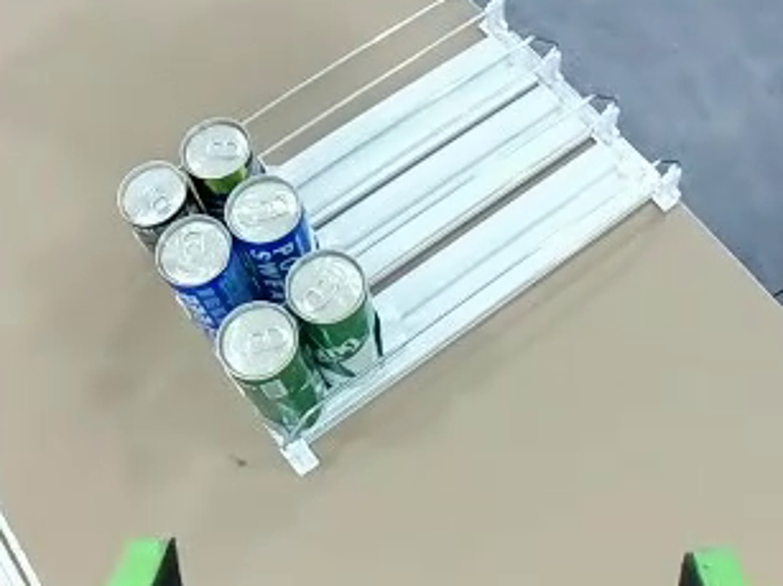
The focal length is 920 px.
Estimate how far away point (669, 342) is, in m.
0.689
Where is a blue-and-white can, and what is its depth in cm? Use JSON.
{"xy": [266, 217], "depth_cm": 59.3}
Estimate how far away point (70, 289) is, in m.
0.740
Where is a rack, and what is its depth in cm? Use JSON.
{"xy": [480, 174], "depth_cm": 75.1}
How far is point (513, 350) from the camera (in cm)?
69.4
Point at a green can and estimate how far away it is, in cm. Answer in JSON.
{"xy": [258, 340], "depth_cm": 56.0}
